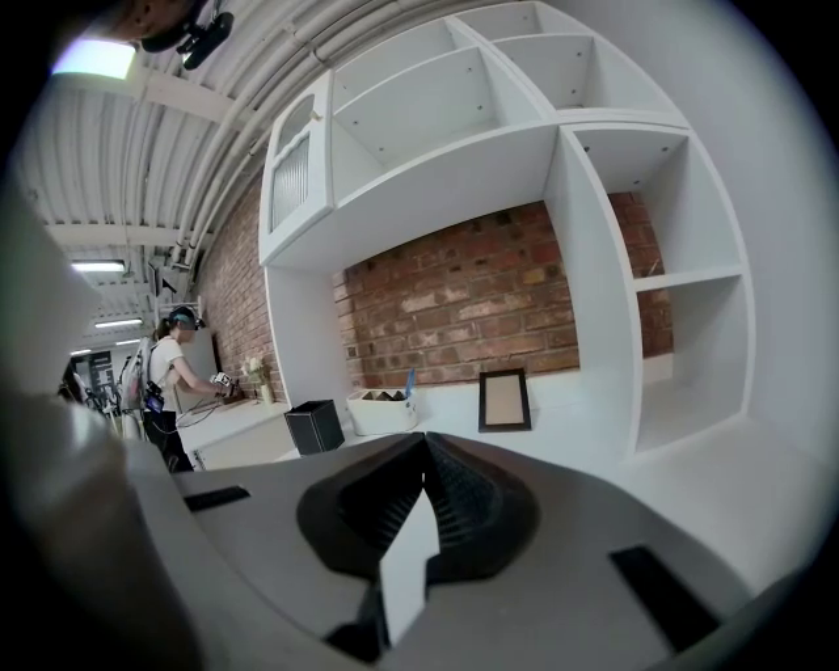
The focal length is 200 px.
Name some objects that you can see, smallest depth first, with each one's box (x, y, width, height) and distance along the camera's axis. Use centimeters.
black square bin: [284, 400, 61, 56]; 37.9 cm
white storage bin: [347, 389, 71, 47]; 47.7 cm

